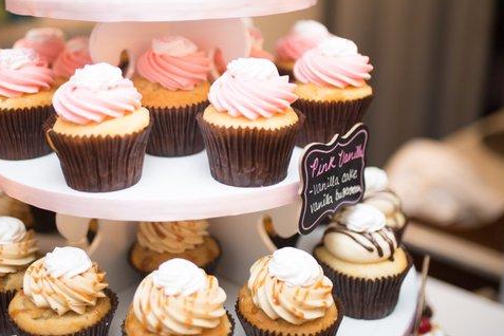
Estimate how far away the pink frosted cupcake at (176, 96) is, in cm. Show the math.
Endpoints: (174, 36), (169, 157)
True size ~ 8.8 cm
Apparent size = sqrt((174 - 169)**2 + (157 - 36)**2) = 121 px
Focal length ~ 740 px
Distance = focal length * true size / apparent size = 740 * 8.8 / 121 = 53.8 cm
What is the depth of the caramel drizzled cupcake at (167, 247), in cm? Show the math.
Endpoints: (129, 253), (220, 249)
True size ~ 7.3 cm
Apparent size = sqrt((220 - 129)**2 + (253 - 249)**2) = 91 px
Distance = focal length * true size / apparent size = 740 * 7.3 / 91 = 59.4 cm
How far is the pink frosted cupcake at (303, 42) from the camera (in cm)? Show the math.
Endpoints: (321, 23), (278, 70)
True size ~ 5.5 cm
Apparent size = sqrt((321 - 278)**2 + (70 - 23)**2) = 64 px
Distance = focal length * true size / apparent size = 740 * 5.5 / 64 = 63.6 cm
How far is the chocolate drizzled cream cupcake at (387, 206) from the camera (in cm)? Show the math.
Endpoints: (365, 168), (402, 239)
True size ~ 6.6 cm
Apparent size = sqrt((402 - 365)**2 + (239 - 168)**2) = 80 px
Distance = focal length * true size / apparent size = 740 * 6.6 / 80 = 61.0 cm
